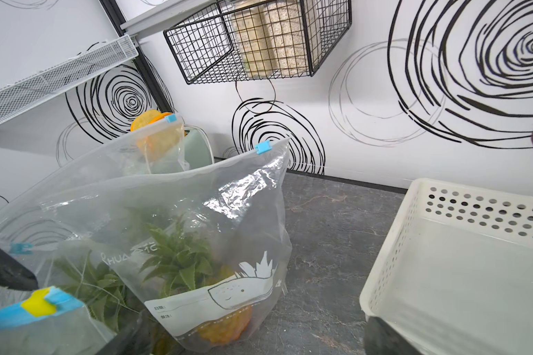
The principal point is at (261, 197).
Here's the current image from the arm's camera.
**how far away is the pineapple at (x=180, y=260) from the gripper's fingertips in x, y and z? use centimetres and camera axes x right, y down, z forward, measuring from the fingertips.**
(-8.9, 1.7, 16.8)

